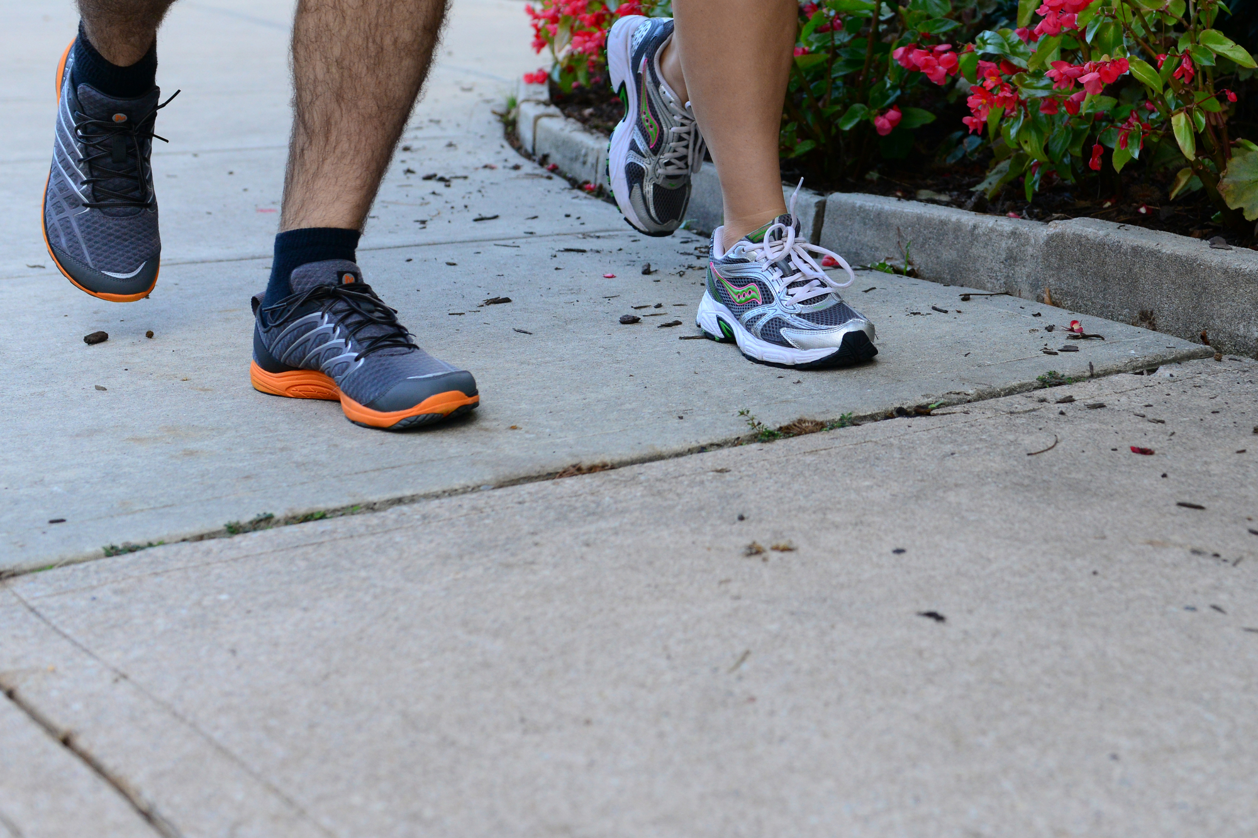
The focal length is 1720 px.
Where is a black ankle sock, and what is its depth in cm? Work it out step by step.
Location: (306, 254)
Edges: (263, 297), (356, 231)
Apparent span = sqrt((356 - 263)^2 + (297 - 231)^2) = 114 px
Physical span: about 10.9 cm
Distance = focal length * physical span / apparent span = 1720 * 10.9 / 114 = 164.5 cm
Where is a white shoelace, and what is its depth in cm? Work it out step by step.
Location: (796, 259)
Edges: (765, 231), (830, 291)
Apparent span = sqrt((830 - 765)^2 + (291 - 231)^2) = 88 px
Physical span: about 9.1 cm
Distance = focal length * physical span / apparent span = 1720 * 9.1 / 88 = 177.9 cm
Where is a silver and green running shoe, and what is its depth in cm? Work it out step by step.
Location: (648, 131)
Edges: (635, 16), (660, 234)
Apparent span = sqrt((660 - 635)^2 + (234 - 16)^2) = 219 px
Physical span: about 26.4 cm
Distance = focal length * physical span / apparent span = 1720 * 26.4 / 219 = 207.3 cm
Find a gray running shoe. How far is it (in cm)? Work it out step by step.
Location: (102, 190)
Edges: (72, 42), (112, 301)
Apparent span = sqrt((112 - 72)^2 + (301 - 42)^2) = 262 px
Physical span: about 27.6 cm
Distance = focal length * physical span / apparent span = 1720 * 27.6 / 262 = 181.2 cm
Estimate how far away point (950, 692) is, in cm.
119.0
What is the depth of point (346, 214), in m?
1.651
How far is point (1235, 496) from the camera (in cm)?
141.0
